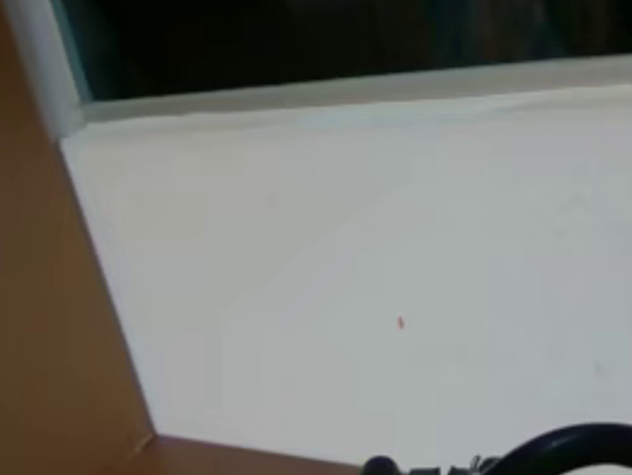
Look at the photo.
Distance of the spot at (410, 42) from the lens? Answer in a sentence.
The spot at (410, 42) sits 26.8 in from the camera.

Please verify whether the lens is less than 20 in from the spot at (180, 447). Write 1 for yes and 0 for no.
0

What's the z-distance of the spot at (621, 408) from the camera? Answer in a sentence.
The distance from the camera to the spot at (621, 408) is 24.2 in.

What's the depth of the spot at (214, 56) in this frame? Answer in a sentence.
Looking through the camera, the spot at (214, 56) is about 31.2 in away.

depth from camera for the spot at (330, 49)
Answer in a sentence.
The depth of the spot at (330, 49) is 28.5 in.

Tell me if the spot at (90, 367) is beyond 20 in from the camera. Write 1 for yes and 0 for no.
1

What's the distance from my viewpoint to the spot at (444, 61)? Answer in a sentence.
The z-distance from the camera to the spot at (444, 61) is 26.4 in.

